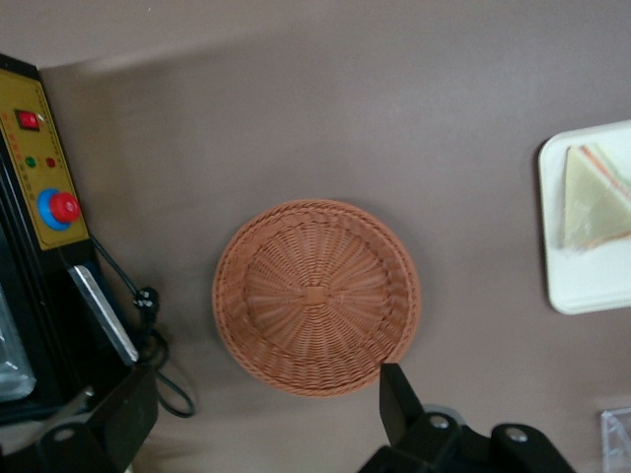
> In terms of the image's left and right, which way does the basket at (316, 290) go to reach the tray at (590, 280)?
right
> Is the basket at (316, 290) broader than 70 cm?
no
